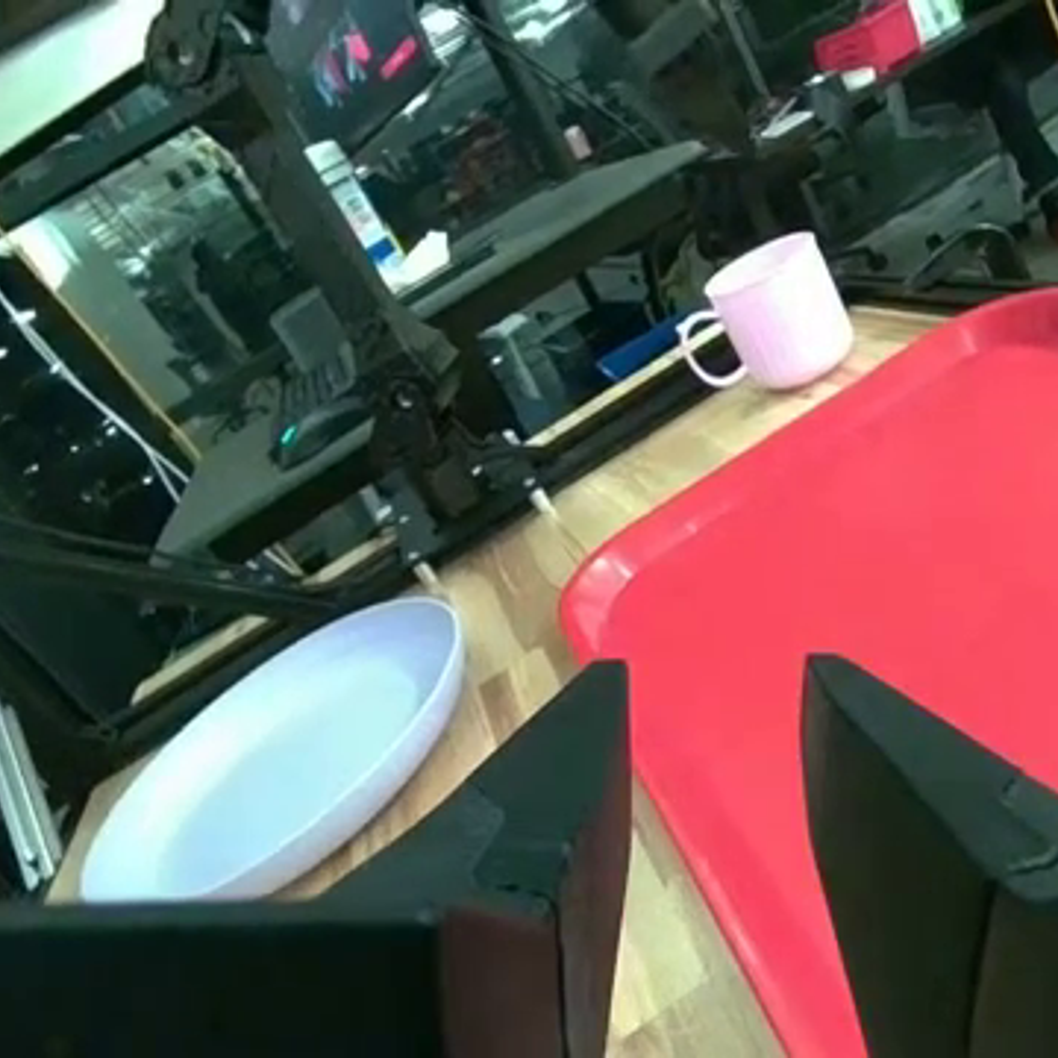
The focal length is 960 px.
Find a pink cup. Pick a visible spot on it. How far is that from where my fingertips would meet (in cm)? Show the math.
Where the fingertips would meet: pixel (710, 693), depth ≈ 10.9 cm
Pink cup: pixel (774, 298), depth ≈ 67.7 cm
Forward = object depth - fingertip depth = 67.7 - 10.9 = 56.8 cm
Right of the fingertips ≈ 10.1 cm
Down from the fingertips ≈ -18.4 cm
Distance = sqrt(forward^2 + right^2 + down^2) = sqrt(56.8^2 + 10.1^2 + (-18.4)^2) = 60.6 cm
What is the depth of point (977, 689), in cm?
35.5
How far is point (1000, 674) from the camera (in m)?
0.354
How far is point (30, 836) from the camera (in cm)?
65.6
